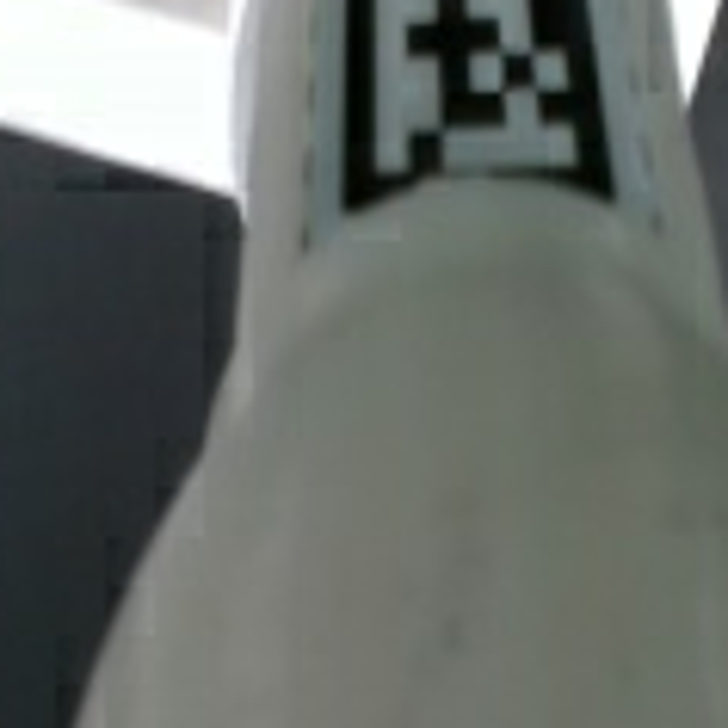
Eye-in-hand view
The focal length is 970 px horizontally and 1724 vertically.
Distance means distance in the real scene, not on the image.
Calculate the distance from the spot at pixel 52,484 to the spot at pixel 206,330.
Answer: 5.0 centimeters
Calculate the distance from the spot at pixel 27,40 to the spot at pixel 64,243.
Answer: 5.4 centimeters
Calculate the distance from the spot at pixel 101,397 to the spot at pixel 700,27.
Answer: 15.3 centimeters
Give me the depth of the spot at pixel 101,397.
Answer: 25.2 centimeters
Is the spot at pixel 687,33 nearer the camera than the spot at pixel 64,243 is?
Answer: yes
